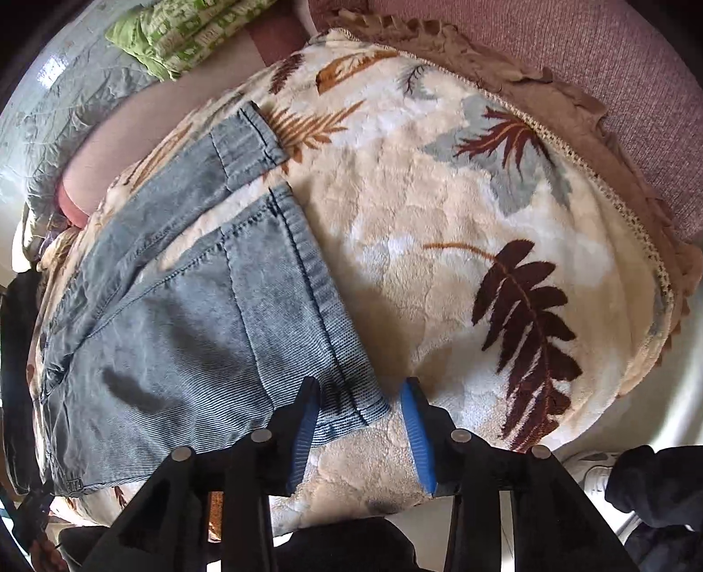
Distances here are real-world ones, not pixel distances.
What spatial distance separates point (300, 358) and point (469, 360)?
0.084 metres

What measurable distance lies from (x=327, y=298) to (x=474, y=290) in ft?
0.253

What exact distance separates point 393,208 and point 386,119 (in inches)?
4.63

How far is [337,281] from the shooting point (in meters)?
0.153

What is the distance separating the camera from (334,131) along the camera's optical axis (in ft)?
0.751

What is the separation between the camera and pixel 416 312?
0.442 ft

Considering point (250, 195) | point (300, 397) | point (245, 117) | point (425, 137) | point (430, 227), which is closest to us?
point (300, 397)

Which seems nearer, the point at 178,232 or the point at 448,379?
the point at 448,379

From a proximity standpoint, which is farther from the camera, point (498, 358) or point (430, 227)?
point (430, 227)

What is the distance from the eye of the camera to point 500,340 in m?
0.119

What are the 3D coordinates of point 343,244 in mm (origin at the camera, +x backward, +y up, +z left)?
(-163, 25, 5)

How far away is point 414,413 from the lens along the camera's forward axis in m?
0.090

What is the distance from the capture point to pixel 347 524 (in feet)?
0.356

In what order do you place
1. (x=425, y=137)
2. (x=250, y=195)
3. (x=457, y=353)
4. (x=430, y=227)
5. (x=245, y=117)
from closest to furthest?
1. (x=457, y=353)
2. (x=430, y=227)
3. (x=425, y=137)
4. (x=250, y=195)
5. (x=245, y=117)

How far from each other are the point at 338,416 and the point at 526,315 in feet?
0.353

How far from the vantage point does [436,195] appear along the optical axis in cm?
16.1

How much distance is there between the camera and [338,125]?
0.764 feet

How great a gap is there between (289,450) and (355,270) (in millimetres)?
103

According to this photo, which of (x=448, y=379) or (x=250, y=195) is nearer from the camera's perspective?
(x=448, y=379)

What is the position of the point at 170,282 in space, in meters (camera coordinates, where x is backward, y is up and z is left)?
(-0.192, 0.006, 0.151)

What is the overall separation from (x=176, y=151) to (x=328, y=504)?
0.496 m

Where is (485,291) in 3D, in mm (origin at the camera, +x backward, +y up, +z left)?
(-129, -2, -69)

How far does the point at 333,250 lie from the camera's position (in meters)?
0.163
